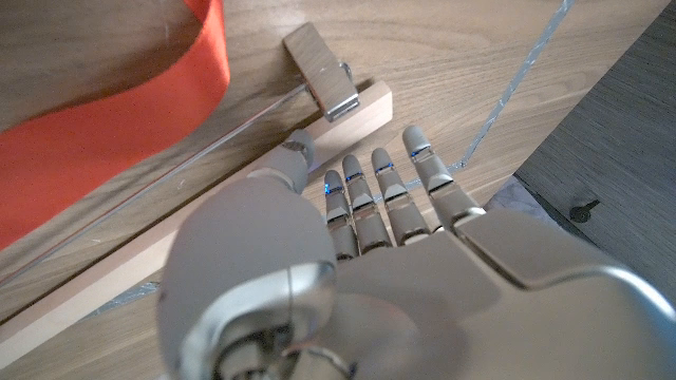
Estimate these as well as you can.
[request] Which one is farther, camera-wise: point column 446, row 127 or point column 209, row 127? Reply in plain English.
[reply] Point column 446, row 127 lies farther out.
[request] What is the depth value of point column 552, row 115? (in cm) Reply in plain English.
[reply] Close to 36.1 cm.
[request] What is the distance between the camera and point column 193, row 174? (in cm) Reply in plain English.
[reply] 15.2 cm.
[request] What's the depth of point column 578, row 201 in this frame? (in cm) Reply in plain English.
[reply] It's 131.1 cm away.
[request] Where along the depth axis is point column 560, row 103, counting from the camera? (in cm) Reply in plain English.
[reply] Point column 560, row 103 sits about 34.1 cm away.
